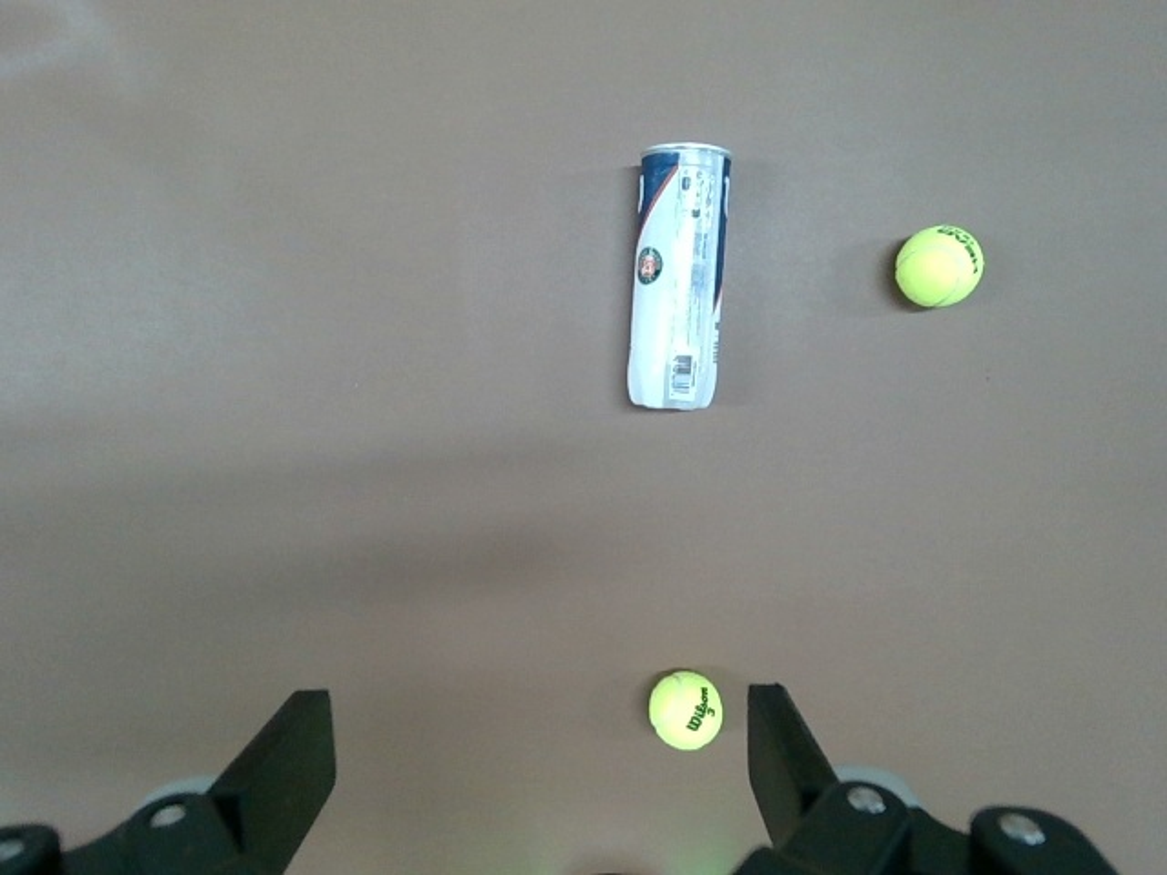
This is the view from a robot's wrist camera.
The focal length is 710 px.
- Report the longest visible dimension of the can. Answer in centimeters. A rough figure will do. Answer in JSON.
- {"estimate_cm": 21}
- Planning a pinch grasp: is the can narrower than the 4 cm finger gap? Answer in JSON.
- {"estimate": false}
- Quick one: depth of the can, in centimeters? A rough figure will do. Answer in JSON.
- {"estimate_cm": 56}
